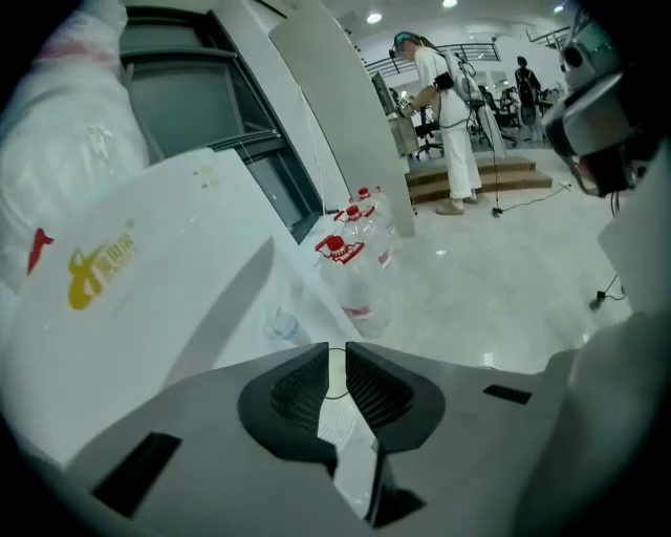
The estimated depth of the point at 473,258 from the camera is 86 centimeters.
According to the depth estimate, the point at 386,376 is 6 centimeters from the camera.
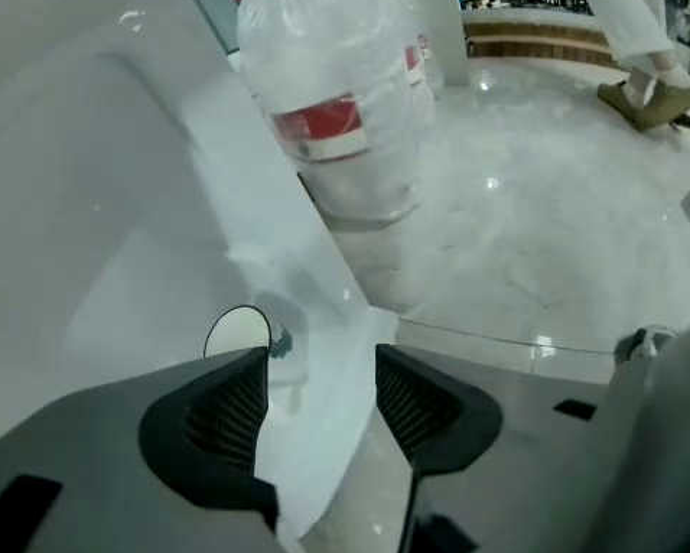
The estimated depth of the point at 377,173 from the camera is 35 centimeters.
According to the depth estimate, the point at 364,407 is 25 centimeters from the camera.
